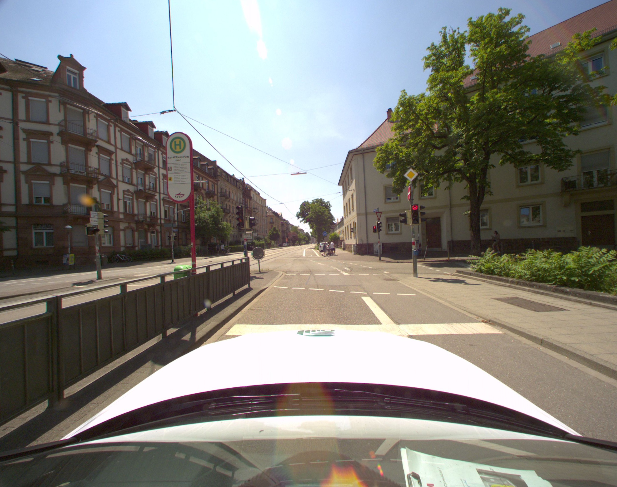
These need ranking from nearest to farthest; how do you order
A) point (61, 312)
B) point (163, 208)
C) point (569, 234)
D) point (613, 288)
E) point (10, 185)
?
point (613, 288), point (61, 312), point (569, 234), point (10, 185), point (163, 208)

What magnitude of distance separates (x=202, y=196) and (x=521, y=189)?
46.3 m

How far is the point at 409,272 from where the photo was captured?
1103cm

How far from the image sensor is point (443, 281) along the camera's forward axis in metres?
8.33

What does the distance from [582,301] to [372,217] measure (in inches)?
716

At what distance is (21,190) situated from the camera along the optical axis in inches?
781

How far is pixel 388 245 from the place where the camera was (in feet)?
72.9

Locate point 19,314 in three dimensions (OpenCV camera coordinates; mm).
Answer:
(-7056, 1728, 5554)

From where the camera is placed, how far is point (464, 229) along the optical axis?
19.3 meters

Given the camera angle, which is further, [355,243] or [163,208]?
[163,208]

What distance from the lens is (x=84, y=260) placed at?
2191 centimetres

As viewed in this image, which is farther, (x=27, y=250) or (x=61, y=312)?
(x=27, y=250)

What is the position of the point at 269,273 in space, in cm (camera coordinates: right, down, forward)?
(-212, 151, 1117)

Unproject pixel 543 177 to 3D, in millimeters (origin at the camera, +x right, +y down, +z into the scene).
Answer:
(16314, -4515, 16343)

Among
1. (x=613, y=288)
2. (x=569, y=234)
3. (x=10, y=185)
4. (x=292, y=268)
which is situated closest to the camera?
(x=613, y=288)

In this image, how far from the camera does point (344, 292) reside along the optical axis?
711cm

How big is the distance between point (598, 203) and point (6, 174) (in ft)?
146

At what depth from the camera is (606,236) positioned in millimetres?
14671

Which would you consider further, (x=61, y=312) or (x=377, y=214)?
(x=377, y=214)

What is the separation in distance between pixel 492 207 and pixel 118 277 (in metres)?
25.5

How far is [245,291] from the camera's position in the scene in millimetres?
6801

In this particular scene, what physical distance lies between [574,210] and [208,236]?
128ft

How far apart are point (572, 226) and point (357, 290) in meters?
18.1
